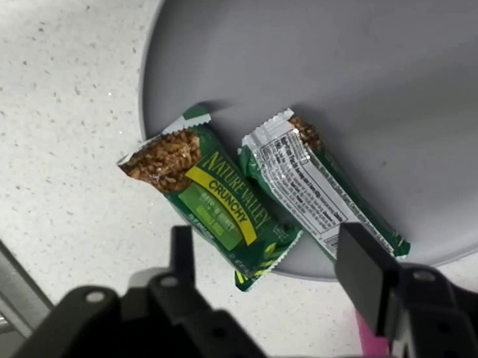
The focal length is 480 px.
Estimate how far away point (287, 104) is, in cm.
26.7
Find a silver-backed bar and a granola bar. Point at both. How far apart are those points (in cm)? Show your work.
Silver-backed bar: at (312, 190), depth ≈ 27.5 cm
Granola bar: at (219, 199), depth ≈ 27.6 cm
Difference in the image plane ≈ 5.4 cm
Depth difference = 27.6 - 27.5 = 0.1 cm
Total distance = √(difference in the image plane² + depth difference²) = √(5.4² + 0.1²) = 5.4 cm
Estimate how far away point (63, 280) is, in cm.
36.7
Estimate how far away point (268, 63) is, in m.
0.253
